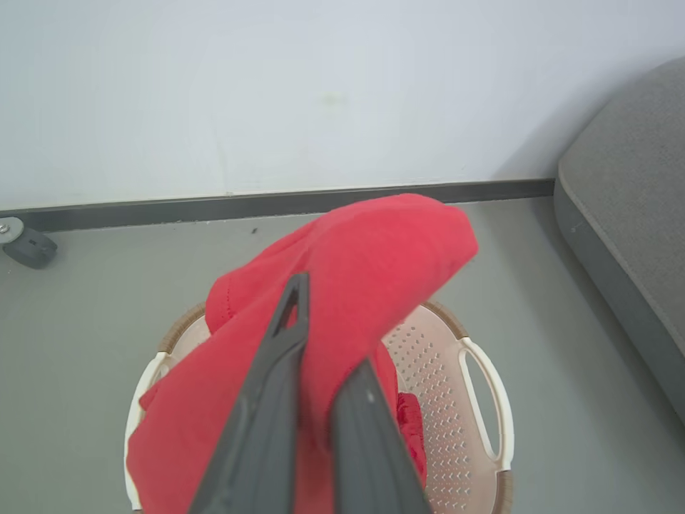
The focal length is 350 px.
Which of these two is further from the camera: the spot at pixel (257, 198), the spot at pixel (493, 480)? The spot at pixel (257, 198).
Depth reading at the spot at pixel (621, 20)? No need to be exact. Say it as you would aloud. Forty-five centimetres.
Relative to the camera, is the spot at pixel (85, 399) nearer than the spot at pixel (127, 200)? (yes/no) Yes.
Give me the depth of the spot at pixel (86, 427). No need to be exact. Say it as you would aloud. Thirty-eight centimetres.
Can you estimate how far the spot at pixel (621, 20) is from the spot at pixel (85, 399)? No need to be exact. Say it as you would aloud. Eighty-three centimetres.
